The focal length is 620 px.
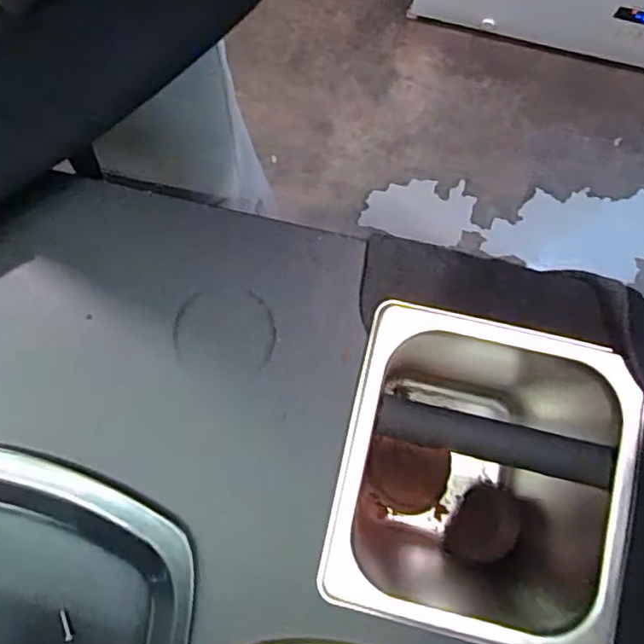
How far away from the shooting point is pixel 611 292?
380 mm

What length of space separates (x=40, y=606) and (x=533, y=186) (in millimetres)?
1360

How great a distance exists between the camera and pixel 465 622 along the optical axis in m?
0.341

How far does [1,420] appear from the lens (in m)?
0.366

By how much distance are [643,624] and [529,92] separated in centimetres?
126.5

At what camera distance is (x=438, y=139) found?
1396mm

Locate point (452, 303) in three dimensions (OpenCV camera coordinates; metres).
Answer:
(0.077, -0.011, 0.375)

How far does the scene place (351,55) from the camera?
1.440 m

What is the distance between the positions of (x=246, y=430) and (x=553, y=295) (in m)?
0.206

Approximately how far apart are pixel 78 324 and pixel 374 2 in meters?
1.342

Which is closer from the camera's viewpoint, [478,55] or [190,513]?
[190,513]

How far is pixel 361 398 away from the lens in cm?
36.6

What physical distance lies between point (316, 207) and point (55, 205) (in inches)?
39.49

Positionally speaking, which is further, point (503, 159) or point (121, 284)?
point (503, 159)

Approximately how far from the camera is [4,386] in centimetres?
36.9

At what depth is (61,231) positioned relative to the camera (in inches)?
14.98

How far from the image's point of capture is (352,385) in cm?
36.9

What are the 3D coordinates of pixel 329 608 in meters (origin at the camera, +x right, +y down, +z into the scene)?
(0.004, 0.158, 0.347)

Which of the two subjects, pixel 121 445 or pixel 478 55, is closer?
pixel 121 445

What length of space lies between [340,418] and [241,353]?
7.0 centimetres

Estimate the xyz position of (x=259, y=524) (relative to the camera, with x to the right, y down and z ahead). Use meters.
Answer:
(-0.036, 0.116, 0.357)
